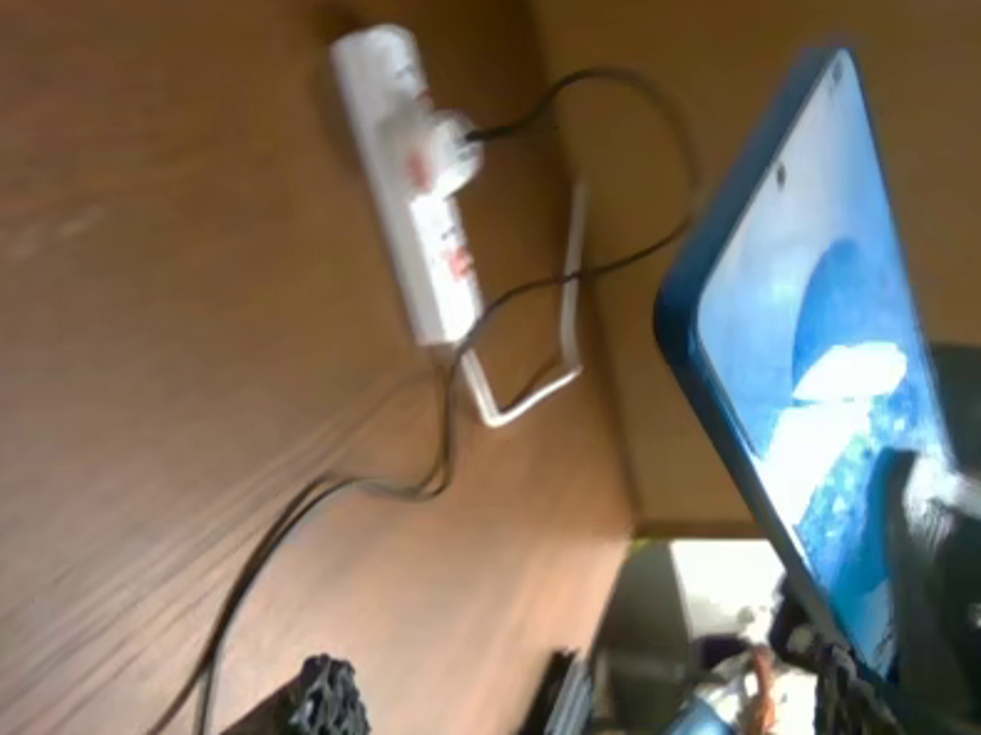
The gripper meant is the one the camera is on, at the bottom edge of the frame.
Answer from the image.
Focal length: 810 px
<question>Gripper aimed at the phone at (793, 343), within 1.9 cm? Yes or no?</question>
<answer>no</answer>
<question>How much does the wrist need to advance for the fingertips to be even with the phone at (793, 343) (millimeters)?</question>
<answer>69 mm</answer>
